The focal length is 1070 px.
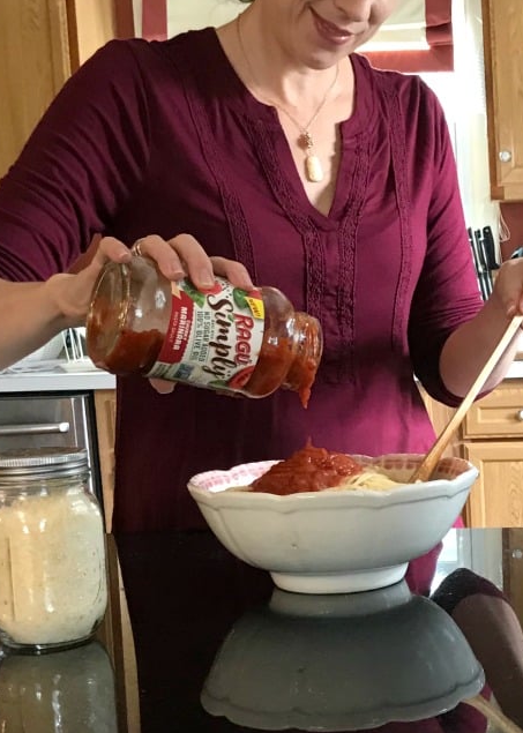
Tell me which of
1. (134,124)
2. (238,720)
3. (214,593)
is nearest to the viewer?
(238,720)

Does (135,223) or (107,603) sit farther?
(135,223)

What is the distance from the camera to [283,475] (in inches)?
33.8

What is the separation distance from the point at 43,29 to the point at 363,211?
84.1 inches

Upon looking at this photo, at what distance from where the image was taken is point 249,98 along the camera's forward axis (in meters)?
1.22

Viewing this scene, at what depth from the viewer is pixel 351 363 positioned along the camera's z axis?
4.04 ft

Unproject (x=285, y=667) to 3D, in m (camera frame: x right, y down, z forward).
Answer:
(0.02, 0.20, 0.72)

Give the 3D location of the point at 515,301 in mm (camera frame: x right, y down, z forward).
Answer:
(252, -64, 1057)

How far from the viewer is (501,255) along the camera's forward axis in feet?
10.5

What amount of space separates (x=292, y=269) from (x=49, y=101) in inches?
83.4

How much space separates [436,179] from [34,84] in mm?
2076

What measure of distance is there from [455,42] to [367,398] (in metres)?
2.30

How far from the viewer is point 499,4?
285cm

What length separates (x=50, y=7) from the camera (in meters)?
3.06

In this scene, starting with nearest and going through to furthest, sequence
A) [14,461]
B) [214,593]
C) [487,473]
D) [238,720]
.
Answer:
[238,720]
[14,461]
[214,593]
[487,473]

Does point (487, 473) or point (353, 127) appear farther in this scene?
point (487, 473)

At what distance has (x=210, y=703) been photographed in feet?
2.18

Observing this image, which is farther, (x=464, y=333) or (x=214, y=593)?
(x=464, y=333)

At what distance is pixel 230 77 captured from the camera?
4.04ft

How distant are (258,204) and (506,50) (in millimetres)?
1911

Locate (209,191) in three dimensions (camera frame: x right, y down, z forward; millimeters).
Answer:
(-58, -195, 1187)

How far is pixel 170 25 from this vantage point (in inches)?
131

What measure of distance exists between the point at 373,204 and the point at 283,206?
0.38ft
